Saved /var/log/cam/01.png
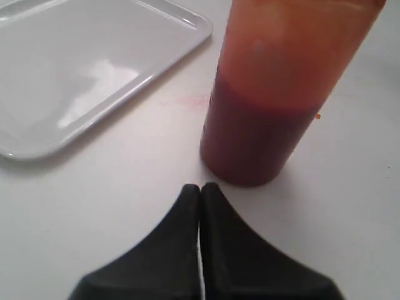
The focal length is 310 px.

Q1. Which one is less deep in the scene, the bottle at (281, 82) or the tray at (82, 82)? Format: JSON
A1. {"estimate": "bottle"}

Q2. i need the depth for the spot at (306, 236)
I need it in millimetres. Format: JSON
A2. {"estimate_mm": 219}

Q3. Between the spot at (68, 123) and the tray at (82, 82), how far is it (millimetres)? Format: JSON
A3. {"estimate_mm": 51}

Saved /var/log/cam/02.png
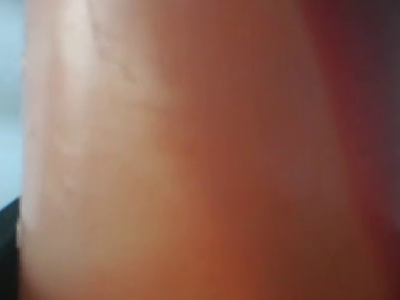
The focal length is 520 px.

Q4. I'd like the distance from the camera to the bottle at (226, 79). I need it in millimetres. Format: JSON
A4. {"estimate_mm": 71}

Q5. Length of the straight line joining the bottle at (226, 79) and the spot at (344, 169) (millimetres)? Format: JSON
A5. {"estimate_mm": 23}

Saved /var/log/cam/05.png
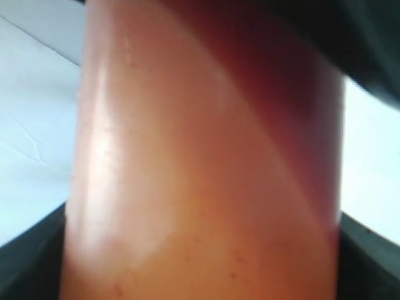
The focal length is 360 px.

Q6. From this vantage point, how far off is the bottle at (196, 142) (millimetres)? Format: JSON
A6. {"estimate_mm": 76}

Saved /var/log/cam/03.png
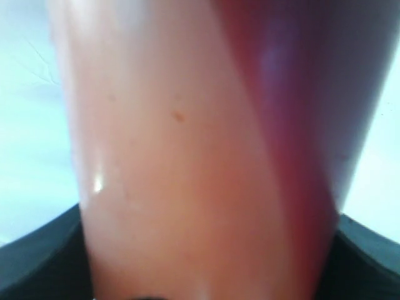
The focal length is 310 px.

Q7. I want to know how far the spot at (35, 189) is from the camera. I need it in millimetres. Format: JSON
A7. {"estimate_mm": 677}

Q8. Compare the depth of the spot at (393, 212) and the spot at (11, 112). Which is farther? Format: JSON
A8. {"estimate": "spot at (11, 112)"}

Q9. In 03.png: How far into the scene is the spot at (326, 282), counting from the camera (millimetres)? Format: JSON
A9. {"estimate_mm": 90}

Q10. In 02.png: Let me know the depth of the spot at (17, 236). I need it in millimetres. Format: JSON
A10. {"estimate_mm": 96}

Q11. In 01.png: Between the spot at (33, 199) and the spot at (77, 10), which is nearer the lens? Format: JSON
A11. {"estimate": "spot at (33, 199)"}

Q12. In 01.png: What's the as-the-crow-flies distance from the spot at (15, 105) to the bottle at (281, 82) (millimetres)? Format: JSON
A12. {"estimate_mm": 222}

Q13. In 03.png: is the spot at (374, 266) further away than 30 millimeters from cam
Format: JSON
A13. {"estimate": true}

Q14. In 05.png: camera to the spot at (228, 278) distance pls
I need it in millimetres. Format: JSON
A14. {"estimate_mm": 78}

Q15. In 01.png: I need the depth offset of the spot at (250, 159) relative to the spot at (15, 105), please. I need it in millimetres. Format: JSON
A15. {"estimate_mm": -55}

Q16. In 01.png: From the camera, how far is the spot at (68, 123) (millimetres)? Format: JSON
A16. {"estimate_mm": 253}

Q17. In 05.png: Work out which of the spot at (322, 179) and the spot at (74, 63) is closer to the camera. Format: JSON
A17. {"estimate": "spot at (322, 179)"}

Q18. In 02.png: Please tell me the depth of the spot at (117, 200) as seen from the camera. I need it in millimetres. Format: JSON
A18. {"estimate_mm": 76}

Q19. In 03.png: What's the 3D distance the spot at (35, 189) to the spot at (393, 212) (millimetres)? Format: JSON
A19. {"estimate_mm": 663}

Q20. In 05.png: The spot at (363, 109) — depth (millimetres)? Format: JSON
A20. {"estimate_mm": 289}

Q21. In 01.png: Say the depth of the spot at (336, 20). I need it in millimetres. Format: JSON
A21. {"estimate_mm": 123}

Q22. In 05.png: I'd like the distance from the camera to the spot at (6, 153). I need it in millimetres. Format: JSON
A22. {"estimate_mm": 702}

